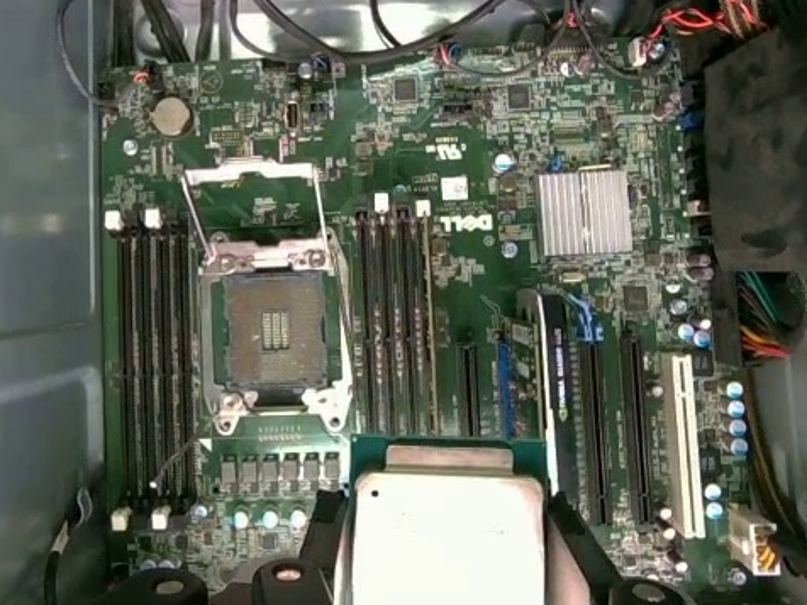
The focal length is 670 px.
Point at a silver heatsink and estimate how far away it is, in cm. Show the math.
Location: (585, 219)
Edges: (539, 215), (629, 210)
Size in the image = sqrt((629 - 539)^2 + (215 - 210)^2) = 90 px
True size: about 4.5 cm
Distance = focal length * true size / size in the image = 670 * 4.5 / 90 = 33.5 cm
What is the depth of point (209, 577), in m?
0.336
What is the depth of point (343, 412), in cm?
33.8
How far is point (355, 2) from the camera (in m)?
0.369
